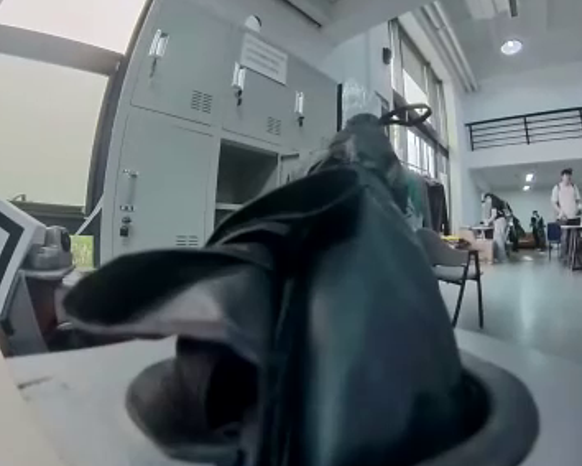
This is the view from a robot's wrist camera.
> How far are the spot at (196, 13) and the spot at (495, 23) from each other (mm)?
Approximately 5464 millimetres.
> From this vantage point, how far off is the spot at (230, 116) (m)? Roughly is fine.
Approximately 0.78 metres.
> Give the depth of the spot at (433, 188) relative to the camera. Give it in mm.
Approximately 2462 millimetres.
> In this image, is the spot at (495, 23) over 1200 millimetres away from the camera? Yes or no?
Yes.
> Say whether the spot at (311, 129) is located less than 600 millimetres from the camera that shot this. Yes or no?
No.
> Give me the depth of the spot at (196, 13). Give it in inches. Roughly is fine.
Approximately 25 inches.
